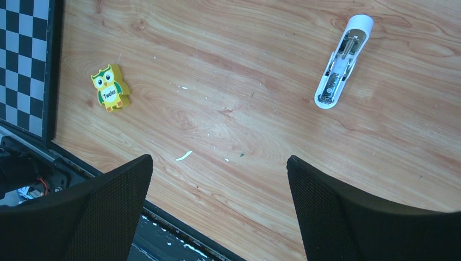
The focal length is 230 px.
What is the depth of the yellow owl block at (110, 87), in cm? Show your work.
Actual size ≈ 6.9 cm
Opposite edges: (102, 70), (120, 108)
Size in pixels = √((120 − 102)² + (108 − 70)²) = 42 px
Distance = focal length × actual size / size in pixels = 230 × 6.9 / 42 = 37.8 cm
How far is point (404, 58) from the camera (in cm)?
26.1
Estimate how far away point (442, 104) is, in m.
0.256
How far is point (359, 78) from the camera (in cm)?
27.8
